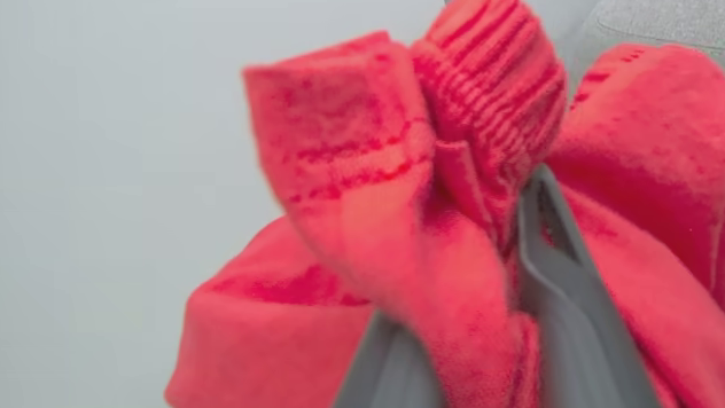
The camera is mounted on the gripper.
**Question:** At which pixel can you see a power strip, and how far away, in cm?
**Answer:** No power strip in view

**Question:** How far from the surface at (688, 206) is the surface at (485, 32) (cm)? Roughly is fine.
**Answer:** 5

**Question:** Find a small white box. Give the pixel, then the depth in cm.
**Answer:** No small white box in view

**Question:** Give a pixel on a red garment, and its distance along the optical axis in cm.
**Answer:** (464, 250), 8 cm

